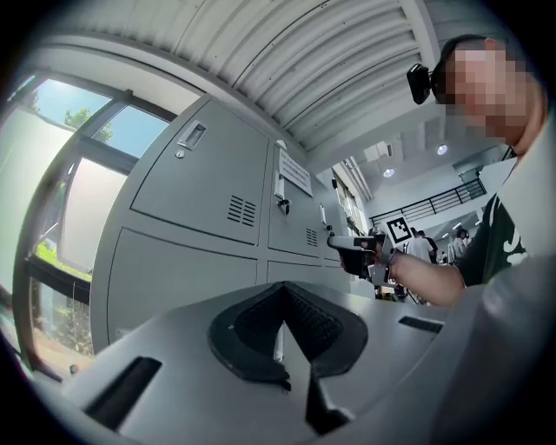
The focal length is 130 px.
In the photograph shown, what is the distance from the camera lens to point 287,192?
0.453 meters

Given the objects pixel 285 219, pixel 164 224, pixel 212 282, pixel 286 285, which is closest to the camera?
pixel 286 285

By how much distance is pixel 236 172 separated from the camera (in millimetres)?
320

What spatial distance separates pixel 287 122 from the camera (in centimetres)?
132.3

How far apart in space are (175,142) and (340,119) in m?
1.715

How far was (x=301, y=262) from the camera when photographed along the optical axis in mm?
392

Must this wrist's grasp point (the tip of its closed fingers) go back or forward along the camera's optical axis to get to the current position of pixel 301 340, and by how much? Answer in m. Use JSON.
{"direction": "back", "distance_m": 0.030}

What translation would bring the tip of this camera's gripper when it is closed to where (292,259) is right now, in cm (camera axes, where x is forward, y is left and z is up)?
(26.0, -3.2, -5.7)

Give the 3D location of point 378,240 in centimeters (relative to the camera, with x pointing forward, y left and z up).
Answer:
(24.2, -21.4, -4.1)

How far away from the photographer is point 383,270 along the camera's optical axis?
0.223m

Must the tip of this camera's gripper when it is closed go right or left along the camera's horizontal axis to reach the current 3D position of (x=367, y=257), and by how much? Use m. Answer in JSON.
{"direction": "right", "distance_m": 0.199}

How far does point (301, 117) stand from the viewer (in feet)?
4.135

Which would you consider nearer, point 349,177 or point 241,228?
point 241,228

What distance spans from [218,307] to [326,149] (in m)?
1.813

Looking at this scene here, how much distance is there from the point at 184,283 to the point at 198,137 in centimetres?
32.2

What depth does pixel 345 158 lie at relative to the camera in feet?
4.772

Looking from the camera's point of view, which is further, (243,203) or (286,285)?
(243,203)

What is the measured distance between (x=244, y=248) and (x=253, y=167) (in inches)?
9.33

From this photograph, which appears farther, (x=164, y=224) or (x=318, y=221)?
(x=318, y=221)

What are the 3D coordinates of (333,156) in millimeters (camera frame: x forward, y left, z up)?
(1448, -667, 801)

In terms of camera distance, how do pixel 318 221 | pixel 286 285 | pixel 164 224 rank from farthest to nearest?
pixel 318 221 > pixel 164 224 > pixel 286 285

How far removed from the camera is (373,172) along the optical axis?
495.1 cm

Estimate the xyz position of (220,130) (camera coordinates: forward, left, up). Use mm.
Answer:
(315, 167, 259)

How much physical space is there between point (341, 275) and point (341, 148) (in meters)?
1.420

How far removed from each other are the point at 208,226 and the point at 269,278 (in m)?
0.179

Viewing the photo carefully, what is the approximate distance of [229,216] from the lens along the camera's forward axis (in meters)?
0.272

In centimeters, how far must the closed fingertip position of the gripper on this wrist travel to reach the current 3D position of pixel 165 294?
19.3
